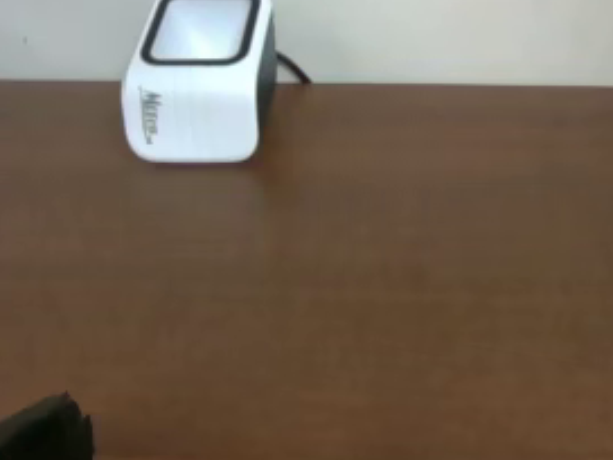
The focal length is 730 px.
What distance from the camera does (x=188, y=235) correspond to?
1.477 feet

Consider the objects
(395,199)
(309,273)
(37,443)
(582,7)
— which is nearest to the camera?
(37,443)

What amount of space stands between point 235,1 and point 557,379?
364mm

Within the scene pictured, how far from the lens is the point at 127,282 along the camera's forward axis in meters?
0.42

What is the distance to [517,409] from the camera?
313 millimetres

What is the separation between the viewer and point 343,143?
0.53 metres

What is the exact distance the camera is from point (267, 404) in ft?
1.09

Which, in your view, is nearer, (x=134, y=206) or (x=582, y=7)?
(x=134, y=206)

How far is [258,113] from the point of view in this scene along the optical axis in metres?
0.50

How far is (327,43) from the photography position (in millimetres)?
607

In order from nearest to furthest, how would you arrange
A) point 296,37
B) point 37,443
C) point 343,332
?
point 37,443
point 343,332
point 296,37

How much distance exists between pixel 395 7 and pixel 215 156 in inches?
7.69

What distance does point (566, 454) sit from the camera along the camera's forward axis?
0.29 metres

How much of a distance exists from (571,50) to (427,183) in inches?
8.06

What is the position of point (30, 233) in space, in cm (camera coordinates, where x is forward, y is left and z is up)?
(46.8, 15.9, 0.0)

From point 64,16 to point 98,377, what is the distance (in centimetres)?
38.5

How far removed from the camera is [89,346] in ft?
1.24

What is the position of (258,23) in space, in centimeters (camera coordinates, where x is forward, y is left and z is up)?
(52.7, 3.3, 14.8)

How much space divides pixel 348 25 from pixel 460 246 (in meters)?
0.26

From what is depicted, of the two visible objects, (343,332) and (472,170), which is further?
(472,170)

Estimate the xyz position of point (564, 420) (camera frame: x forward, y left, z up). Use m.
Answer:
(0.303, -0.110, -0.081)

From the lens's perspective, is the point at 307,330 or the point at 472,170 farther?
the point at 472,170

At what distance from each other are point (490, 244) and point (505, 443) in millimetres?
142
